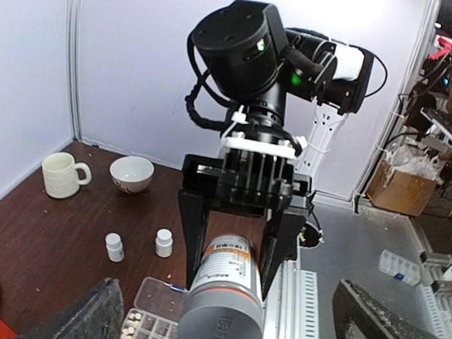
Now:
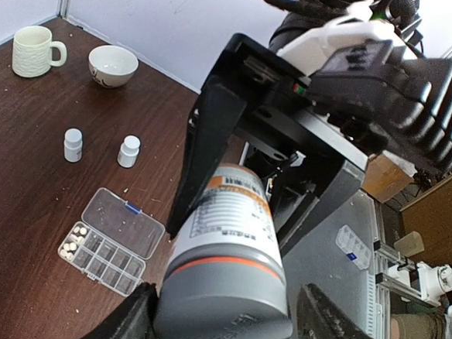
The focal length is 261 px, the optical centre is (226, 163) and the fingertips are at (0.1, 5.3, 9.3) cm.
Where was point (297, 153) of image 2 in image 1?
[267, 210]
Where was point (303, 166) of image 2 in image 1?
[272, 218]
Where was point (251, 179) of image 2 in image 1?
[237, 240]
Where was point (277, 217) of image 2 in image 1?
[263, 258]
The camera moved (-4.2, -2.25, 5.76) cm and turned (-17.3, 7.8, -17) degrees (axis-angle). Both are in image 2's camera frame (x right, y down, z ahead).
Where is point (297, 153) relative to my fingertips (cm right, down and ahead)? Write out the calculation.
Same point in image 1: (267, 210)
Lens distortion: small
With the camera's turn undone = (267, 210) rotated by (17.3, -7.8, 17) degrees = (228, 136)
Disparity in x = 228 - 297 = -69 px
Pixels from centre = 228 - 226 = 2 px
Depth = (focal length * move right - pixels from centre * move ahead) / disparity = (261 * (-4.2) - 2 * 5.76) / (-69) = (-1096.2 - 11.52) / (-69) = -1107.72 / (-69) = 16.1 cm
Right of the camera = (x - centre x) * depth / focal length = (297 - 226) * 16.1 / 261 = 4.4 cm
Down from the camera = (y - centre y) * depth / focal length = (153 - 163) * 16.1 / 261 = -0.6 cm
From the fingertips = (right, down, depth) - fingertips = (4.4, -0.6, 16.1) - (0.1, 5.3, 9.3) = (4.3, -5.9, 6.8) cm
Would the fingertips close on that exact spot? no
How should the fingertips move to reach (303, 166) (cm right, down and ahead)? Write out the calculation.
Same point in image 1: (272, 218)
Lens distortion: small
With the camera's turn undone = (272, 218) rotated by (17.3, -7.8, 17) degrees = (230, 145)
Disparity in x = 230 - 303 = -73 px
Pixels from centre = 230 - 226 = 4 px
Depth = (focal length * move right - pixels from centre * move ahead) / disparity = (261 * (-4.2) - 4 * 5.76) / (-73) = (-1096.2 - 23.04) / (-73) = -1119.24 / (-73) = 15.3 cm
Right of the camera ≈ 4.7 cm
Down from the camera ≈ 0.2 cm
From the fingertips = (right, down, depth) - fingertips = (4.7, 0.2, 15.3) - (0.1, 5.3, 9.3) = (4.6, -5.1, 6.0) cm
Would the fingertips close on that exact spot? no
